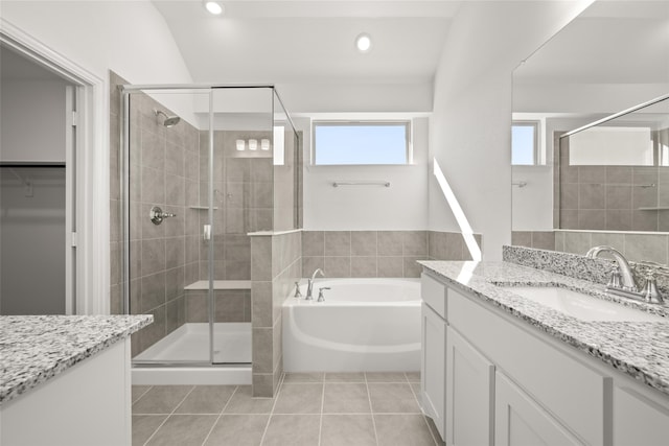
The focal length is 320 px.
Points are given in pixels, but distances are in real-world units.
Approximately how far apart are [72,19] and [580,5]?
260cm

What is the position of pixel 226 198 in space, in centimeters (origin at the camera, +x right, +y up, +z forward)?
(-82, 18, 240)

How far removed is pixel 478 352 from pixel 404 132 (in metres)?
2.75

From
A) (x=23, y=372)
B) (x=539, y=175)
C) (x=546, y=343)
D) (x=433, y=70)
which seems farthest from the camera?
(x=433, y=70)

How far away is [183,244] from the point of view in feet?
8.03

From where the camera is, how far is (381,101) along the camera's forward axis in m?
3.18

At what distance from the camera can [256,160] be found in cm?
244

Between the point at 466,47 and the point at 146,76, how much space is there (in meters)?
2.52

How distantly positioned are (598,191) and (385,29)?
2.32 meters

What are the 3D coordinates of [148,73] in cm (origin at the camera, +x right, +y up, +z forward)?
(-148, 119, 253)

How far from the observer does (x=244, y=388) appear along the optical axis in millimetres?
2133

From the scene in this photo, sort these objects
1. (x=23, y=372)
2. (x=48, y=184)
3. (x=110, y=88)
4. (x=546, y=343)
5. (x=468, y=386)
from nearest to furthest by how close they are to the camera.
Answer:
(x=23, y=372) < (x=546, y=343) < (x=468, y=386) < (x=110, y=88) < (x=48, y=184)

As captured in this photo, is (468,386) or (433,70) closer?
(468,386)

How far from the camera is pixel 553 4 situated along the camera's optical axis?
154cm

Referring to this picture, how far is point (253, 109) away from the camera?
7.63 ft

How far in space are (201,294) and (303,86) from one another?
2177mm

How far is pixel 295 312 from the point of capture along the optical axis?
236cm

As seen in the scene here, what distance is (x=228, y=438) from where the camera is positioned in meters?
1.64

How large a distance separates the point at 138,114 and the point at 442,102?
252 centimetres

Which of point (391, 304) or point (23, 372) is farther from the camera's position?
point (391, 304)

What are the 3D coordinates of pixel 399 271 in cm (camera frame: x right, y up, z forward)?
(69, -51, 332)

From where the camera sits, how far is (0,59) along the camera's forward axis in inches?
86.5

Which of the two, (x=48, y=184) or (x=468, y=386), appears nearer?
(x=468, y=386)
